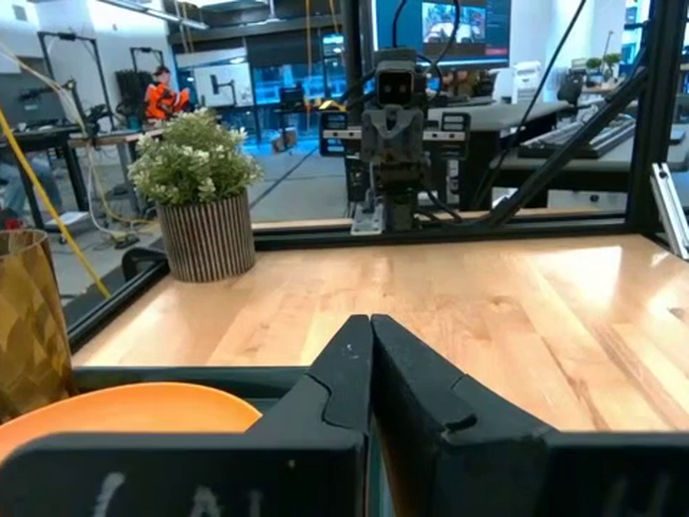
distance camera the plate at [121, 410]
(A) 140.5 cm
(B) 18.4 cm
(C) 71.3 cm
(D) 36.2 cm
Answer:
D
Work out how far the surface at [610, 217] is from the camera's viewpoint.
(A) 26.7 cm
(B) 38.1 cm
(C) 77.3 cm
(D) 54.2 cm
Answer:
C
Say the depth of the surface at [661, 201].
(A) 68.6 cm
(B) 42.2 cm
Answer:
A
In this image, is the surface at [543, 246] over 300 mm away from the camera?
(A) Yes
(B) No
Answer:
A
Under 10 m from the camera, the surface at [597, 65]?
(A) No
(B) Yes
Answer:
B
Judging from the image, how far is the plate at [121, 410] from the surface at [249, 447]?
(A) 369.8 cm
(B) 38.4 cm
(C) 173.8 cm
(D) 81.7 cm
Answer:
B
